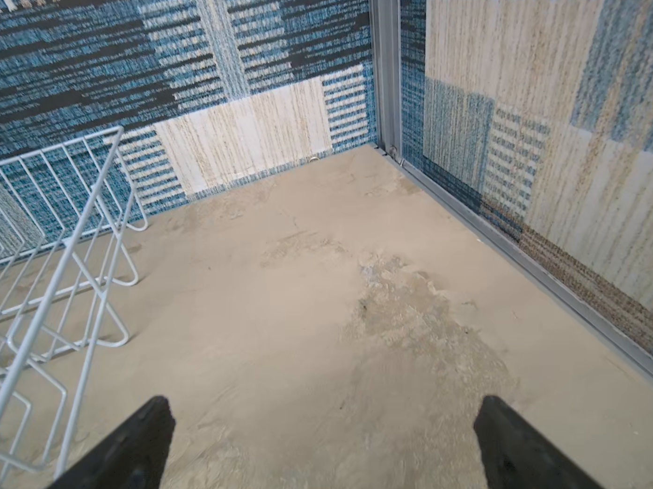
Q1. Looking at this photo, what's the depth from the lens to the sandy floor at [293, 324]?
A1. about 28.4 cm

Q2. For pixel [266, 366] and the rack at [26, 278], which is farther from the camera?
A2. the rack at [26, 278]

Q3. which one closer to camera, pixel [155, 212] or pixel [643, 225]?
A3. pixel [643, 225]

